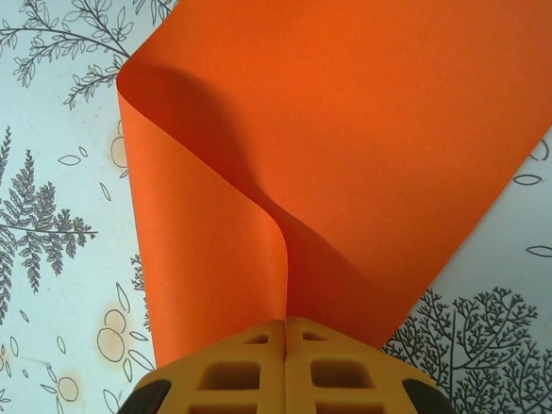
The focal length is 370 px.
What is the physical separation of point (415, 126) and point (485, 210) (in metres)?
0.02

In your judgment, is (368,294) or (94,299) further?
(94,299)

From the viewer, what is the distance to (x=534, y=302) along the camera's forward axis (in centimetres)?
7.8

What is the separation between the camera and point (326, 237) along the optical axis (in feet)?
0.30

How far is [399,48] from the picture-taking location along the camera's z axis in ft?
0.28

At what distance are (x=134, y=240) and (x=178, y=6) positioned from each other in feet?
0.23

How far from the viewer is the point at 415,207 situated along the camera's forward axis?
84 millimetres

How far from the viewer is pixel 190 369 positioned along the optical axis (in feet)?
0.22

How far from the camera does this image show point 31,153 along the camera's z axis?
127 millimetres

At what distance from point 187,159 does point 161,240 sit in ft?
0.07

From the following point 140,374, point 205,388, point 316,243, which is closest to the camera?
point 205,388

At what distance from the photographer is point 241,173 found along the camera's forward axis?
0.322 ft

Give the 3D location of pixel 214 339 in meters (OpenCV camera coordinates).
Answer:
(-0.016, 0.034, 0.096)

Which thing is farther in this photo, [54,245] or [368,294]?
[54,245]

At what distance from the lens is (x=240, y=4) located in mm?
99

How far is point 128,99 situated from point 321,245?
2.69 inches

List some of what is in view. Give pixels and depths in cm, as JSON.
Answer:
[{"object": "paper", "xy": [358, 138], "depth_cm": 8.8}]

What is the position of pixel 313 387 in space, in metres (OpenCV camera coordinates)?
(0.006, 0.030, 0.062)
